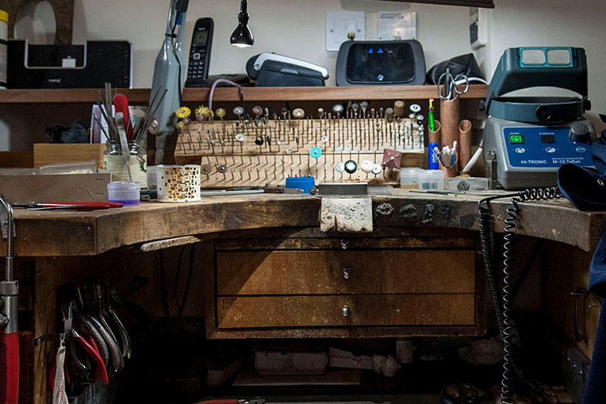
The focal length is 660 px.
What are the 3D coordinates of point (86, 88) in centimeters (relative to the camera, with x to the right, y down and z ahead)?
(-78, -41, 242)

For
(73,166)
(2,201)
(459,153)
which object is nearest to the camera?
(2,201)

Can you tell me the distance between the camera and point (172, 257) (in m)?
2.52

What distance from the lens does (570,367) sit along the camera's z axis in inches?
71.8

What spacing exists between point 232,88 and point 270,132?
0.69 feet

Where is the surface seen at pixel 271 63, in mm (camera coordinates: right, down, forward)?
(-110, -491, 2373)

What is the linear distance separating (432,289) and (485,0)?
83cm

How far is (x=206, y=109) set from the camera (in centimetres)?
233

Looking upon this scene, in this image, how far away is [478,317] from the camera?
5.86ft

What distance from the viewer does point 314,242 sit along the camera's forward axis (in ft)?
5.82

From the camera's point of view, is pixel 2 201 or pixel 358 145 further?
pixel 358 145

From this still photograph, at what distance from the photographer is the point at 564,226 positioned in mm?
1370

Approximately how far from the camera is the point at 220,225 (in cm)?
164

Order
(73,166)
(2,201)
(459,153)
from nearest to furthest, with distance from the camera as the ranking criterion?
(2,201)
(73,166)
(459,153)

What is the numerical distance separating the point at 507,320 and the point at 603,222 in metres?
0.41

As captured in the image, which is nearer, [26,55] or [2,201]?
[2,201]

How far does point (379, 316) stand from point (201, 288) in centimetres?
95

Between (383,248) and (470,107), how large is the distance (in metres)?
0.96

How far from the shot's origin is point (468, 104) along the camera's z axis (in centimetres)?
249

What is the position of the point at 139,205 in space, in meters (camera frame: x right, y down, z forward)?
(-0.39, 0.01, 1.60)

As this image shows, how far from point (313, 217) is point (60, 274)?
0.62m

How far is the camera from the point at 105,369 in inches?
58.0

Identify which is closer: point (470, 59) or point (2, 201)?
point (2, 201)
